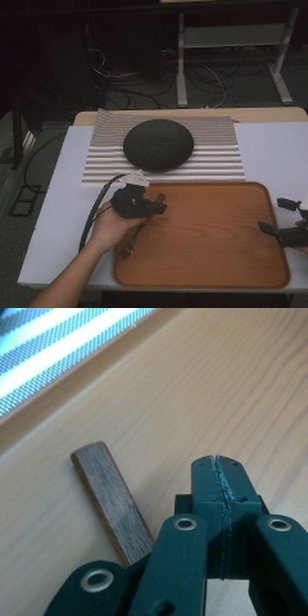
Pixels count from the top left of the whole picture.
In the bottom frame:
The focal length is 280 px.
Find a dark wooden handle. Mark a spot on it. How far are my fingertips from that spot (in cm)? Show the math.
Where the fingertips would meet: pixel (213, 480), depth ≈ 11.4 cm
Dark wooden handle: pixel (110, 497), depth ≈ 11.9 cm
Ahead = object depth − fingertip depth = 11.9 − 11.4 = 0.5 cm
Right of the fingertips ≈ -4.3 cm
Down from the fingertips ≈ 0.8 cm
Total distance = √(ahead² + right² + down²) = √(0.5² + (-4.3)² + 0.8²) = 4.4 cm
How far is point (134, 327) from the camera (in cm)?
17.4
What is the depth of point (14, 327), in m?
0.166
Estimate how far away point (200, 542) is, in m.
0.064
